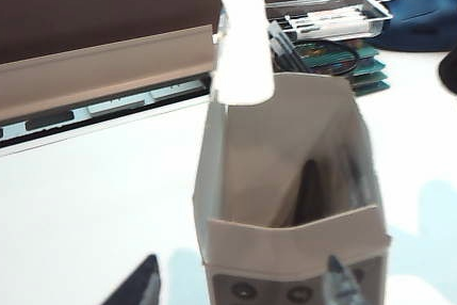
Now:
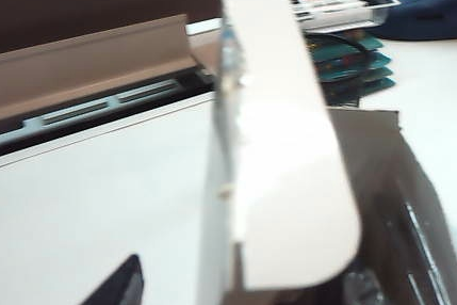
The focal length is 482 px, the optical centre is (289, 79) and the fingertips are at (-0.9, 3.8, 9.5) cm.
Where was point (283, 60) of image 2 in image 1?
[251, 25]
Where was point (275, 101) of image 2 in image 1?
[242, 42]
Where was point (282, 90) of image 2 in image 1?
[247, 38]
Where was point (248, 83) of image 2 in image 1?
[230, 33]
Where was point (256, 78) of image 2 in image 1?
[234, 30]
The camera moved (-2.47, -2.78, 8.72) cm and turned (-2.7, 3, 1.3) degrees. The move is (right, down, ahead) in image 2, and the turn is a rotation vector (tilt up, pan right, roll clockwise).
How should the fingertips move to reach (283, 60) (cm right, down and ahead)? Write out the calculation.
Same point in image 1: (251, 25)
Lens distortion: small
Corrected for the turn = (251, 25) rotated by (2.7, -3, -1.3) degrees = (224, 3)
Parallax in x = 224 - 283 = -59 px
Pixels from centre = 224 - 289 = -65 px
Depth = (focal length × move right - pixels from centre × move ahead) / parallax = (482 × (-2.47) - (-65) × 8.72) / (-59) = (-1190.54 - (-566.8)) / (-59) = -623.74 / (-59) = 10.6 cm
Right of the camera = (x - centre x) × depth / focal length = (283 - 289) × 10.6 / 482 = -0.1 cm
Down from the camera = (y - centre y) × depth / focal length = (60 - 79) × 10.6 / 482 = -0.4 cm
Offset = (right, down, depth) - fingertips = (-0.1, -0.4, 10.6) - (-0.9, 3.8, 9.5) = (0.8, -4.2, 1.1) cm
Would the fingertips close on that exact spot? no
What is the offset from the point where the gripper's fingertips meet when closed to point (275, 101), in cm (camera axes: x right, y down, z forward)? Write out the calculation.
Same point in image 1: (242, 42)
Lens distortion: small
Corrected for the turn = (242, 42) rotated by (2.7, -3, -1.3) degrees = (215, 20)
Parallax in y = 20 - 101 = -81 px
Pixels from centre = 20 - 79 = -59 px
Depth = (focal length × move down - pixels from centre × move ahead) / parallax = (482 × (-2.78) - (-59) × 8.72) / (-81) = (-1339.96 - (-514.48)) / (-81) = -825.48 / (-81) = 10.2 cm
Right of the camera = (x - centre x) × depth / focal length = (275 - 289) × 10.2 / 482 = -0.3 cm
Down from the camera = (y - centre y) × depth / focal length = (101 - 79) × 10.2 / 482 = 0.5 cm
Offset = (right, down, depth) - fingertips = (-0.3, 0.5, 10.2) - (-0.9, 3.8, 9.5) = (0.6, -3.3, 0.7) cm
Would the fingertips close on that exact spot? no
